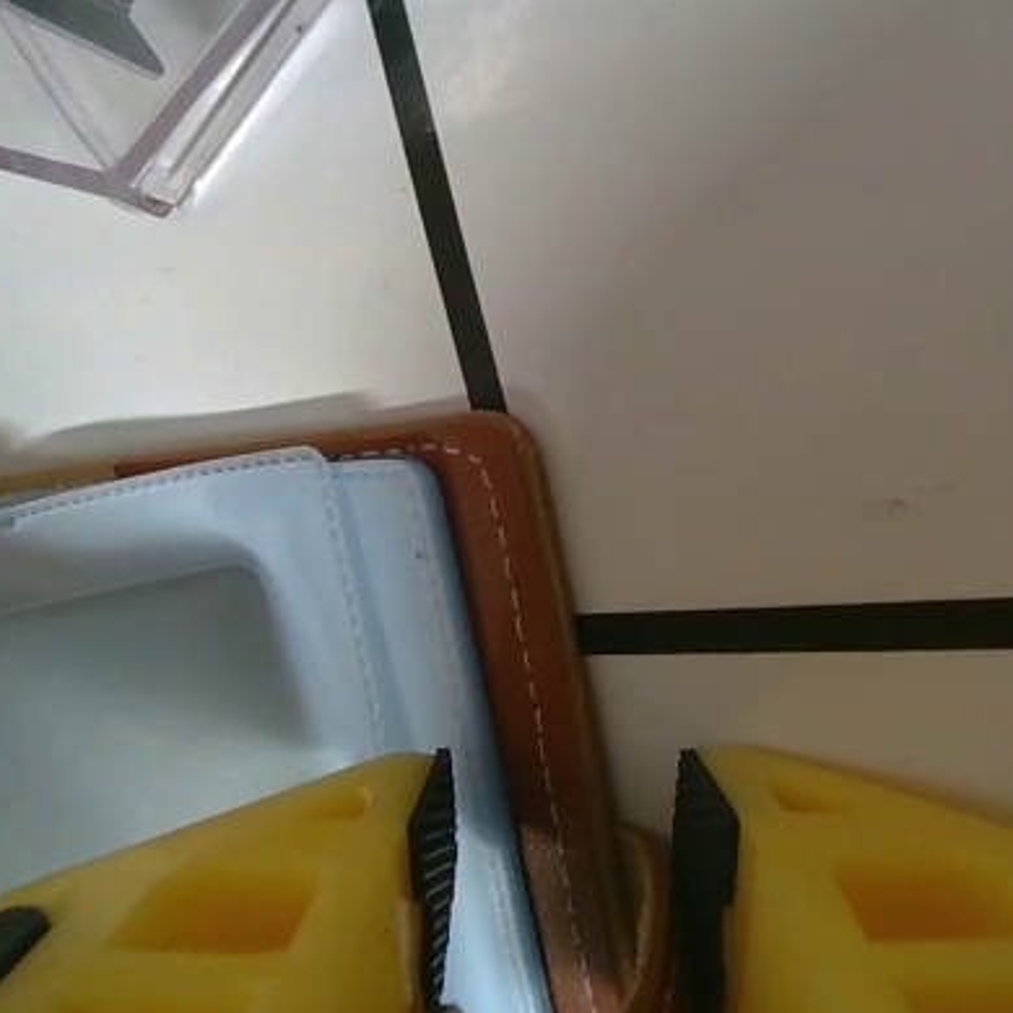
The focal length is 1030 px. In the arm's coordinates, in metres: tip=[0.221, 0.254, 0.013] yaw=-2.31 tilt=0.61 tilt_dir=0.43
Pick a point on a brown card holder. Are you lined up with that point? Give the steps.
Brown card holder: pixel (593, 868)
Where the gripper would land if it went straight down: (572, 802)
Offset right in the image: about 0.003 m
Offset up in the image: about -0.004 m
Image right, in the arm's axes = (cos(yaw), sin(yaw)) = (cos(-2.31), sin(-2.31)) = (-0.674, -0.739)
Image up, in the arm's axes = (-sin(yaw), cos(yaw)) = (0.739, -0.674)
Move = offset right * image right + offset up * image up = 0.003 * (-0.674, -0.739) + (-0.004) * (0.739, -0.674) = (-0.005, 0.000) m
Target = tip + move = (0.221, 0.254) + (-0.005, 0.000) = (0.216, 0.254) m
Length of the move = sqrt((-0.005)^2 + 0.000^2) = 0.005 m
Lined up (within 0.02 m)? 0.005 < 0.02, so yes
